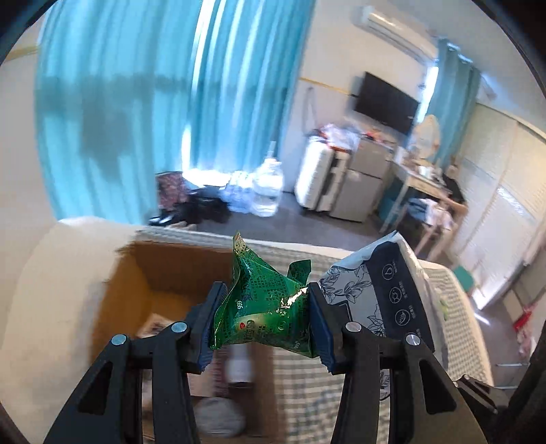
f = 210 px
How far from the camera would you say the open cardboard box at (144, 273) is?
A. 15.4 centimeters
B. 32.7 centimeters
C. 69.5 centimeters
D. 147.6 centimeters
B. 32.7 centimeters
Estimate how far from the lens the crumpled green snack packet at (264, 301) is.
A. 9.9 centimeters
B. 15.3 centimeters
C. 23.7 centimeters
A. 9.9 centimeters
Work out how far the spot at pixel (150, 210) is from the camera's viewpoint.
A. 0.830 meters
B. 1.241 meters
B. 1.241 meters
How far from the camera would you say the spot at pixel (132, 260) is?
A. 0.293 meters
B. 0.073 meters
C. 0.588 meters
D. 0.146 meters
A. 0.293 meters
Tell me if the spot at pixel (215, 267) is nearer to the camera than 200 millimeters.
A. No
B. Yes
A. No
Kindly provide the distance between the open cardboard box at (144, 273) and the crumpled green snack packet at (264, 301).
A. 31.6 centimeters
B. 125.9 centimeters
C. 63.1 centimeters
A. 31.6 centimeters
